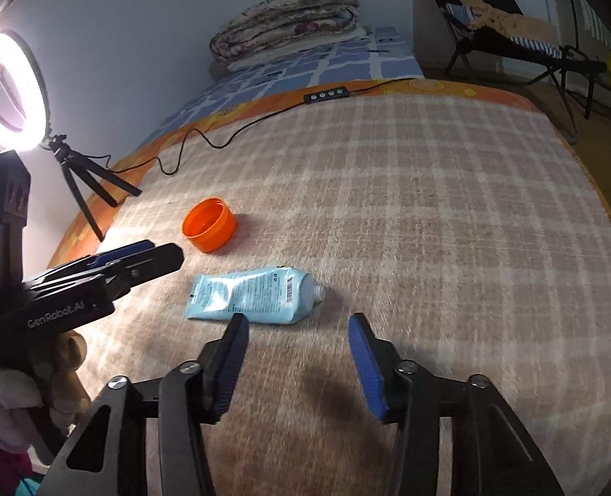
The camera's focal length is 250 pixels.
Q1. I want to know how far the spot at (189, 405) is from the camera. Answer in inches. A rough figure will do.
A1. approximately 2 in

Q2. Tell me: the spot at (169, 438) or the spot at (240, 273), which is nearer the camera?
A2. the spot at (169, 438)

Q3. quick check: the spot at (145, 177) or the spot at (353, 388) closer to cam?
A3. the spot at (353, 388)

Q4. So how far away from us is the spot at (222, 131) in this picture? Answer in inches. A rough figure will do.
A4. approximately 15 in

Q5. What's the range from the camera to the spot at (341, 198)? Answer in inches. A rough figure will do.
A5. approximately 8 in

Q6. If you measured straight from the spot at (353, 388) to the spot at (169, 438) with a ruler, what would you get? Answer in inches. A rough figure will do.
A6. approximately 4 in

